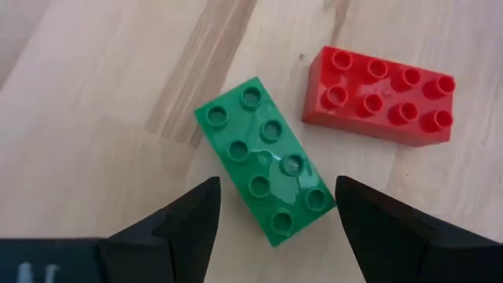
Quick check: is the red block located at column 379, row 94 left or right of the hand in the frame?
right
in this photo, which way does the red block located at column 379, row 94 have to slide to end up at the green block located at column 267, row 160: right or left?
left
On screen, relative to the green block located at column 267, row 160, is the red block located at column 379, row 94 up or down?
up
